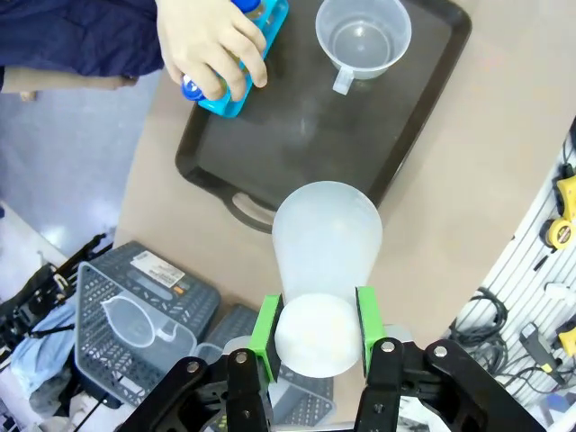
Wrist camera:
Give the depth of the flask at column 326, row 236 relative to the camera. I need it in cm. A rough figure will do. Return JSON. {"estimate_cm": 18}
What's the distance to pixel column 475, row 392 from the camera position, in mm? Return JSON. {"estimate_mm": 76}
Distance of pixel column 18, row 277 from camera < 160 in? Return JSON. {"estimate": true}
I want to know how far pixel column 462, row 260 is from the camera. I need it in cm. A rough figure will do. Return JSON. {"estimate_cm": 45}
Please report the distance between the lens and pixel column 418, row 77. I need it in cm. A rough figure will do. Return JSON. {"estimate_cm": 38}
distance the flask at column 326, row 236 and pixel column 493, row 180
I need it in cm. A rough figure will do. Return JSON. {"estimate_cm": 36}
